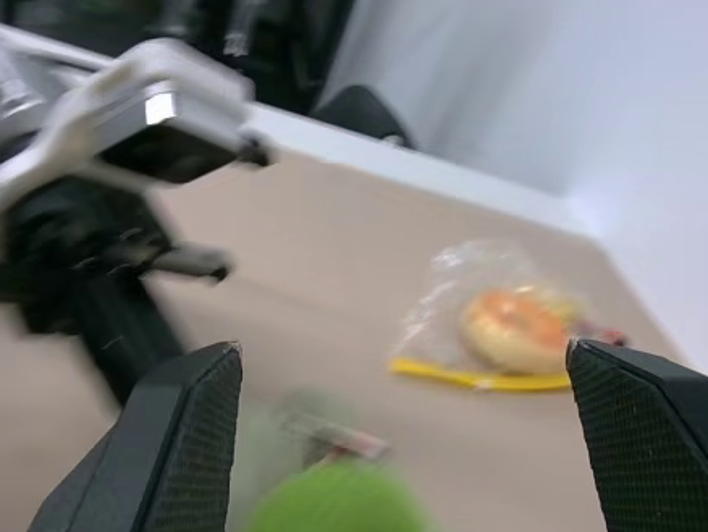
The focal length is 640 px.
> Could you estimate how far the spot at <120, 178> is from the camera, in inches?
9.0
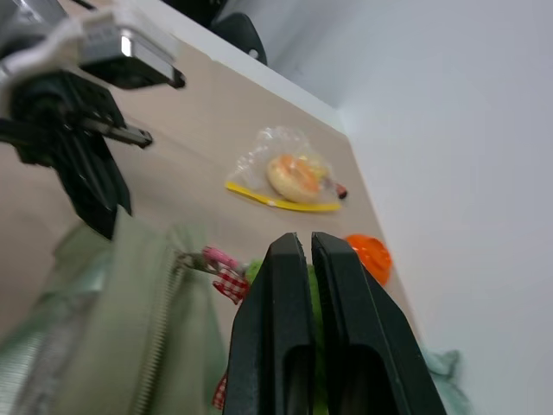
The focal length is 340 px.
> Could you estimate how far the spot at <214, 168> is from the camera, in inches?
18.9
